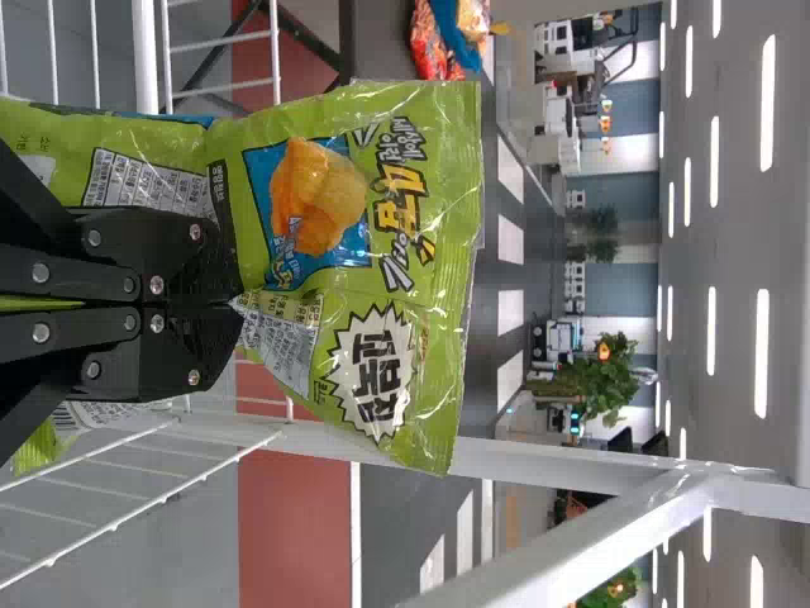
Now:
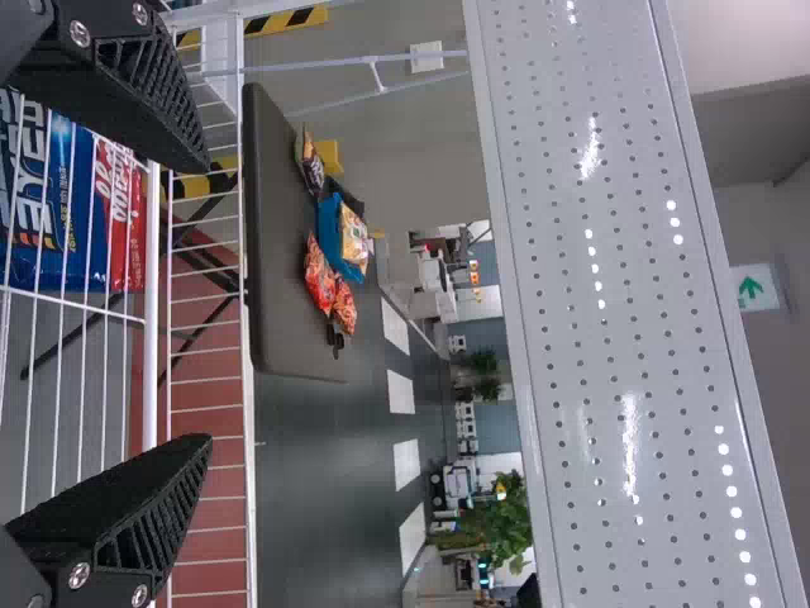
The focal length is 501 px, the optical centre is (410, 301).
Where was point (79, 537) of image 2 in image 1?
on the gripper
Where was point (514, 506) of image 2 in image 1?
[616, 366]
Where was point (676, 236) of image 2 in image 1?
out of view
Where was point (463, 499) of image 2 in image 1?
[564, 354]
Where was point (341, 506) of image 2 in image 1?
hidden
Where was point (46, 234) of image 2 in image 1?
out of view
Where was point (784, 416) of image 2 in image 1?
out of view
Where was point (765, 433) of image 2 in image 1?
out of view
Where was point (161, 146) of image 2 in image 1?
moved
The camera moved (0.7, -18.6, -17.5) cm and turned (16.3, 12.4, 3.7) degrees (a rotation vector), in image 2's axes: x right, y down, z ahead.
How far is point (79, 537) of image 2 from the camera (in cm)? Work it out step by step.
In image 1: it moves with the camera, so can't triangulate
Estimated depth ≈ 9.8 cm
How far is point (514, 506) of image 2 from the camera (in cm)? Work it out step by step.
In image 1: (616, 366)
Lens distortion: small
Corrected for the turn = (616, 366) rotated by (-16.3, -12.4, -3.7) degrees = (516, 501)
Shift in y = 501 − 506 = -5 px, too small to triangulate
Estimated depth ≈ 803.1 cm
